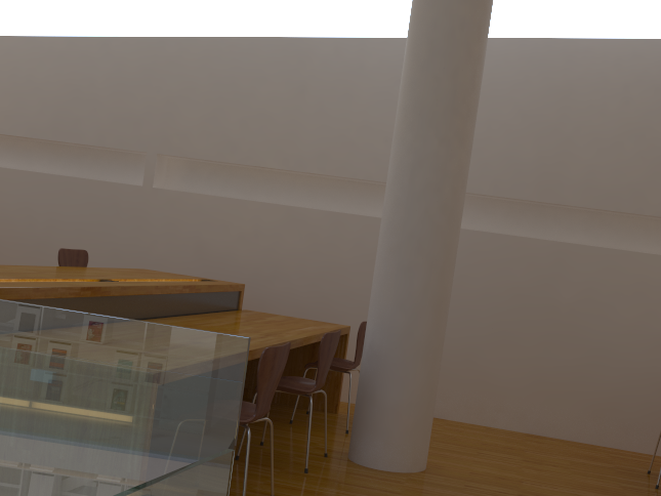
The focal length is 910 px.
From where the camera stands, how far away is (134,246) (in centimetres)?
709

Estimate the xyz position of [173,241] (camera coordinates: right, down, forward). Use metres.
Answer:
(-1.19, -0.05, 7.02)

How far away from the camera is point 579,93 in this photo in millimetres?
6356

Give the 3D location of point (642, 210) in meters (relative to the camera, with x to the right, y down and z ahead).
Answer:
(2.16, -0.26, 6.23)

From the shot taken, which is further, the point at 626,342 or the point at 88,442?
the point at 626,342

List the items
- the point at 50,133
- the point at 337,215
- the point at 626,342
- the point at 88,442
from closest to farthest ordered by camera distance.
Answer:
1. the point at 88,442
2. the point at 626,342
3. the point at 337,215
4. the point at 50,133

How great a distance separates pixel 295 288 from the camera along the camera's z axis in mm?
6785

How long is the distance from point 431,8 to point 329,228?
2.36 m

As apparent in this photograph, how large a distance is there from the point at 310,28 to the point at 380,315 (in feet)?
9.89

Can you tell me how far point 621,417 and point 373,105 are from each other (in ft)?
9.35

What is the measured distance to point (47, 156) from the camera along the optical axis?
7524 millimetres

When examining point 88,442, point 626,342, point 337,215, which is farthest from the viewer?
point 337,215

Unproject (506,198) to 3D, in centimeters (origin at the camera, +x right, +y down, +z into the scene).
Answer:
(127, -36, 649)

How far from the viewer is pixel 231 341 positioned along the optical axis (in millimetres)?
3021

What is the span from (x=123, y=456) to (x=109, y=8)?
16.7 feet

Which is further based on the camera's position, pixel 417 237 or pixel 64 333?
pixel 417 237

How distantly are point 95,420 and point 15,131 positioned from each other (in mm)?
4823

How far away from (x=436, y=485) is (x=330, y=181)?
3044 mm

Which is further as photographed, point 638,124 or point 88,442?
point 638,124

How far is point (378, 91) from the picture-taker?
669 cm

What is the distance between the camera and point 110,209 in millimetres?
7147

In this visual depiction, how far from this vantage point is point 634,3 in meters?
6.41

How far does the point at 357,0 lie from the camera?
6876mm
